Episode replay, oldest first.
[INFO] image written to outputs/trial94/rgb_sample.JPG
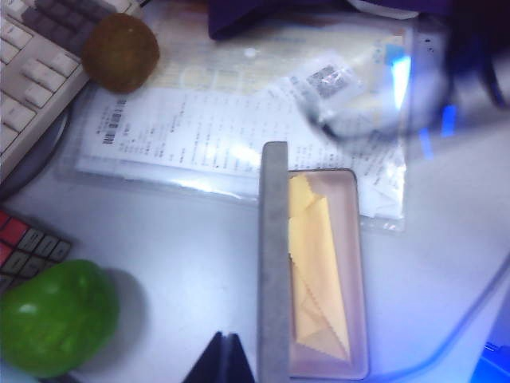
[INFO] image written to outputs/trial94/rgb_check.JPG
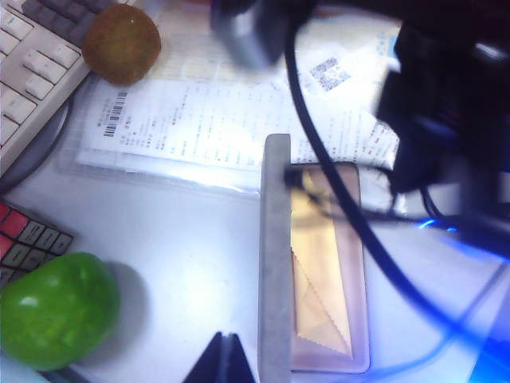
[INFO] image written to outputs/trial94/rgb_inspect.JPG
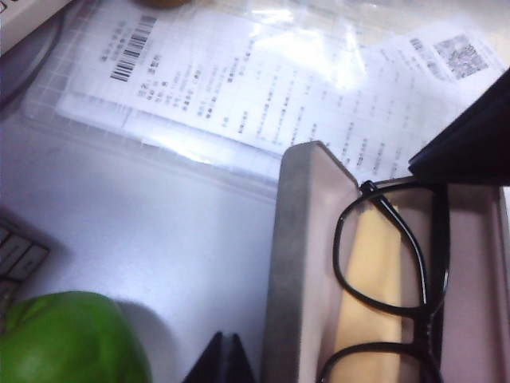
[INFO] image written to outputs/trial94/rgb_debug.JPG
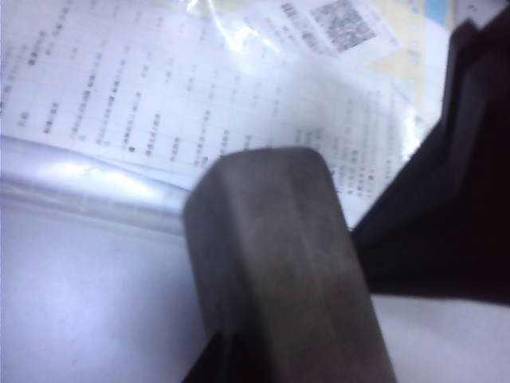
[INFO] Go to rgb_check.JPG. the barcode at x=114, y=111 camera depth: 34.9 cm
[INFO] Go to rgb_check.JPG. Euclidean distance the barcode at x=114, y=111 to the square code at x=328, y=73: 20.7 cm
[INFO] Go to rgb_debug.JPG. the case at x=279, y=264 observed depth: 8.1 cm
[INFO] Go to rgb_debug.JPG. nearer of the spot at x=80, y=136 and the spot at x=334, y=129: the spot at x=80, y=136
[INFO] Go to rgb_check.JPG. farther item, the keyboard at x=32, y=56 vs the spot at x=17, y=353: the keyboard at x=32, y=56
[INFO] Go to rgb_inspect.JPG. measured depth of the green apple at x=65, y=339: 11.1 cm
